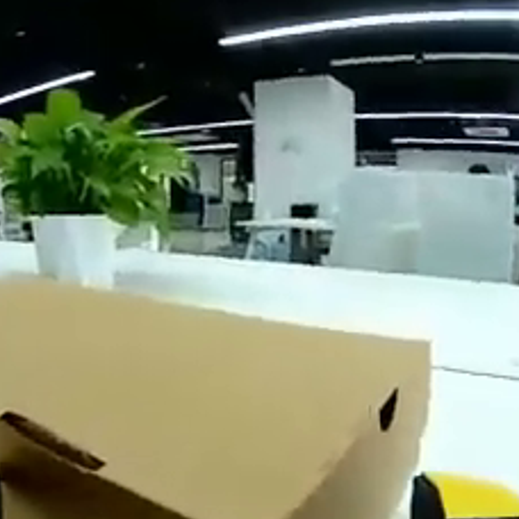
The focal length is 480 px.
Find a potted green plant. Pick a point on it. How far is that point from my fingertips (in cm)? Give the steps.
Where the fingertips would meet: at (230, 456), depth ≈ 12.8 cm
Potted green plant: at (78, 171), depth ≈ 72.4 cm
Forward = object depth - fingertip depth = 72.4 - 12.8 = 59.6 cm
Right of the fingertips ≈ -18.6 cm
Down from the fingertips ≈ -19.5 cm
Distance = sqrt(forward^2 + right^2 + down^2) = sqrt(59.6^2 + (-18.6)^2 + (-19.5)^2) = 65.4 cm
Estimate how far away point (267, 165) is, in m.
4.909
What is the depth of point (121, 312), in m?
0.243
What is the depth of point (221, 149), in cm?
516.2
